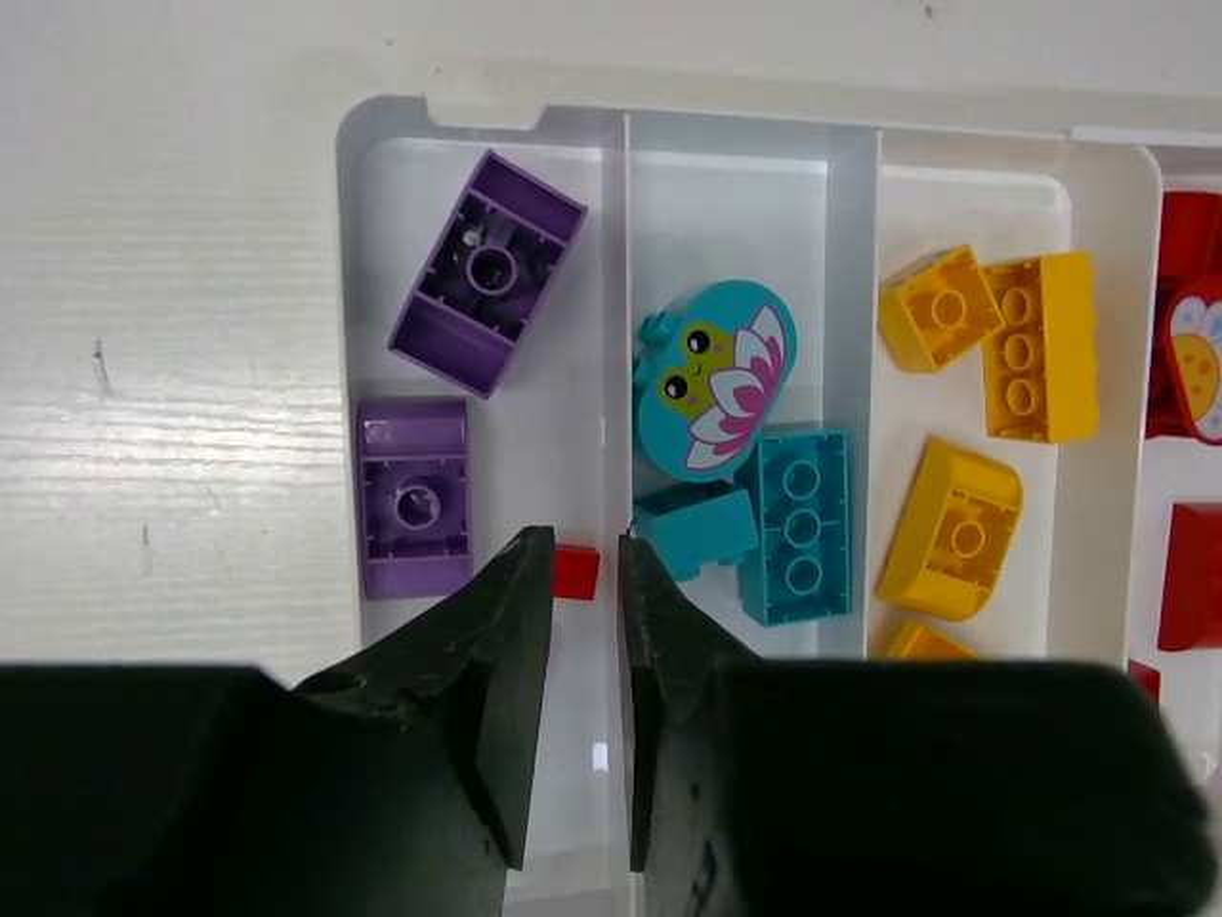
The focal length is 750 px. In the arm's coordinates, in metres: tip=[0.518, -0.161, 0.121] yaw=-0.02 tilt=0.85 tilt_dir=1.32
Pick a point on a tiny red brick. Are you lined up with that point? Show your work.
Tiny red brick: at (579, 562)
Spot straight below the gripper: (517, 495)
Error right in the image: about 0.019 m
Error up in the image: about -0.022 m
Image right, in the arm's axes = (cos(yaw), sin(yaw)) = (cos(-0.02), sin(-0.02)) = (1.000, -0.020)
Image up, in the arm's axes = (-sin(yaw), cos(yaw)) = (0.020, 1.000)
Move = error right * image right + error up * image up = 0.019 * (1.000, -0.020) + (-0.022) * (0.020, 1.000) = (0.019, -0.022) m
Goal = tip + move = (0.518, -0.161) + (0.019, -0.022) = (0.537, -0.183) m
Distance to move = sqrt(0.019^2 + (-0.022)^2) = 0.029 m
Lined up (within 0.02 m)? 0.029 >= 0.02, so no
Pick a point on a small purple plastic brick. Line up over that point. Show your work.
Small purple plastic brick: at (493, 262)
Spot straight below the gripper: (517, 495)
Error right in the image: about -0.011 m
Error up in the image: about 0.068 m
Image right, in the arm's axes = (cos(yaw), sin(yaw)) = (cos(-0.02), sin(-0.02)) = (1.000, -0.020)
Image up, in the arm's axes = (-sin(yaw), cos(yaw)) = (0.020, 1.000)
Move = error right * image right + error up * image up = -0.011 * (1.000, -0.020) + 0.068 * (0.020, 1.000) = (-0.010, 0.068) m
Goal = tip + move = (0.518, -0.161) + (-0.010, 0.068) = (0.508, -0.093) m
Distance to move = sqrt((-0.010)^2 + 0.068^2) = 0.069 m
Lined up before the move (within 0.02 m)? 0.069 >= 0.02, so no
